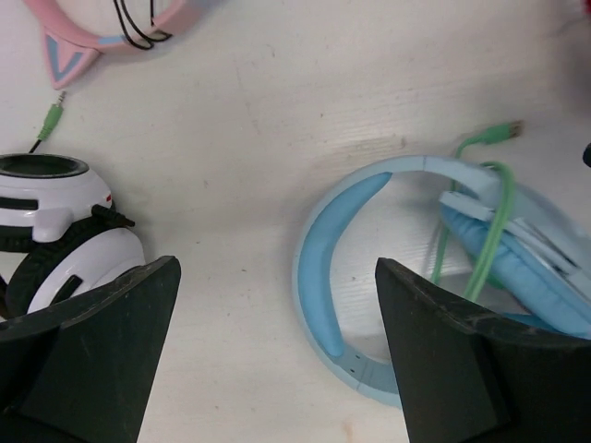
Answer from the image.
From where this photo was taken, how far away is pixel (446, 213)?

about 23cm

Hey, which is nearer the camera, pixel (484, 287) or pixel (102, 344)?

pixel (102, 344)

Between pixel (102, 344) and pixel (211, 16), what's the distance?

about 29cm

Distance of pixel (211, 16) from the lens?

about 29cm

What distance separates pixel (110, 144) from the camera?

about 32cm

